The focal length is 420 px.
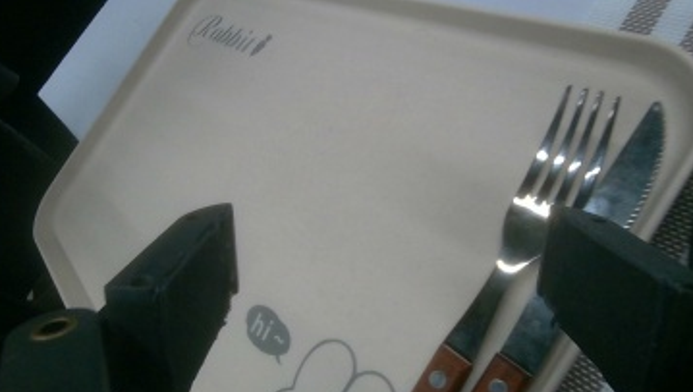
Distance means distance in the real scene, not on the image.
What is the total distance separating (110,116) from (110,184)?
69mm

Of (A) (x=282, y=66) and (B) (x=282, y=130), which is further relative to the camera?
(A) (x=282, y=66)

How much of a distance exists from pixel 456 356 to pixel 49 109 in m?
0.478

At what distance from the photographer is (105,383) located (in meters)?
0.053

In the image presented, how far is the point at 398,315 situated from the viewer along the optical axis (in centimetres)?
17.3

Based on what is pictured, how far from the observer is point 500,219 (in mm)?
167

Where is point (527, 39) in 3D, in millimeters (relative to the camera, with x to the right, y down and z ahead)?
(81, -70, 186)

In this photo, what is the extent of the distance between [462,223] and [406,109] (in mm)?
67

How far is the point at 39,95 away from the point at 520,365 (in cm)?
54.6

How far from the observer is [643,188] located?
143 mm

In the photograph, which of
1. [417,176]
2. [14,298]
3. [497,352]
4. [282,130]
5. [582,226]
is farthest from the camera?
[14,298]

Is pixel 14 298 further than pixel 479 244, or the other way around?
pixel 14 298

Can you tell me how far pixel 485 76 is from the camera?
0.636ft

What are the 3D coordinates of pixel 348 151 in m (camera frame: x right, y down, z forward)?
(0.001, -0.023, 0.218)

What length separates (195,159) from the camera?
27.9 cm

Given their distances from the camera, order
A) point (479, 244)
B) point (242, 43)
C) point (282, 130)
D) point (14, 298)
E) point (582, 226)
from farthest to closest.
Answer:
point (14, 298) → point (242, 43) → point (282, 130) → point (479, 244) → point (582, 226)

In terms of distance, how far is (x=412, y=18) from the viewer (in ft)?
0.744

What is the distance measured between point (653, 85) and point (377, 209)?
11.8 cm

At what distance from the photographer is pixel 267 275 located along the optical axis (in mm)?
215

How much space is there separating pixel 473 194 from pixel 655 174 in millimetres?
63

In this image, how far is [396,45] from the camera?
22.8 cm

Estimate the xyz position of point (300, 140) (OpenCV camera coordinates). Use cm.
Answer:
(-2.6, -3.2, 23.8)
